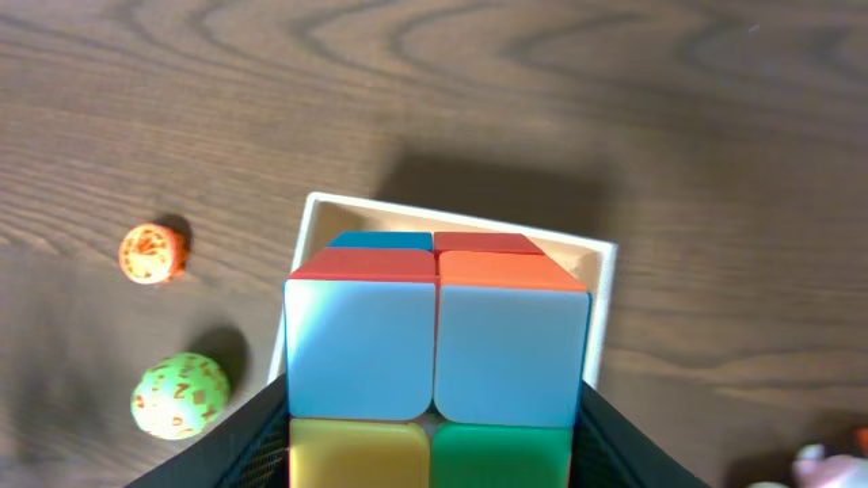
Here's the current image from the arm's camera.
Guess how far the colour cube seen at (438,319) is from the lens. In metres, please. 0.072 m
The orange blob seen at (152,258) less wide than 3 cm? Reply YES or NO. NO
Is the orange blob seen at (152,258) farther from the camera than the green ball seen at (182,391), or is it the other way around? The orange blob
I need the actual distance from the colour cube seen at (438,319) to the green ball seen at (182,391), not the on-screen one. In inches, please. 13.1 in
